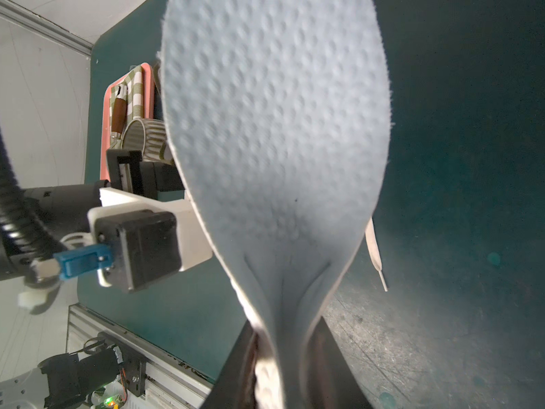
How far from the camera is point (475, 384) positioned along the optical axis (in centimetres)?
20.5

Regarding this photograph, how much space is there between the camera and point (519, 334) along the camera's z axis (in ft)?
0.630

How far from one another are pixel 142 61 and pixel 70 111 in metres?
0.324

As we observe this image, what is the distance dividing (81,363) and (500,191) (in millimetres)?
709

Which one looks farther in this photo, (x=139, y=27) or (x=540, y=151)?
(x=139, y=27)

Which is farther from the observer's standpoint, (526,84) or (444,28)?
(444,28)

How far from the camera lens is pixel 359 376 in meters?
0.256

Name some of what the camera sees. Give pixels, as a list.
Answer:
- insole [276, 141]

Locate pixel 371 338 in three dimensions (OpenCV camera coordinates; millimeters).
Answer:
(110, 138, 252)

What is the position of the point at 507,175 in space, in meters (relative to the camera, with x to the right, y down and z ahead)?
(0.214, -0.025, 0.203)

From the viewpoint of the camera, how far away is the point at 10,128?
0.602 metres

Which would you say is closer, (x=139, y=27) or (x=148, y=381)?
(x=148, y=381)

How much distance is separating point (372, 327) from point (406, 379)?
5.1 cm

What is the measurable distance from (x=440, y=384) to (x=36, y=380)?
0.599 m

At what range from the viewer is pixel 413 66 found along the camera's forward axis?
24.9cm

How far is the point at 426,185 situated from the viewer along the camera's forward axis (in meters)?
0.236

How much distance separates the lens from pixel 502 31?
0.211 metres

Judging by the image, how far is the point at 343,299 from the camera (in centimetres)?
27.2
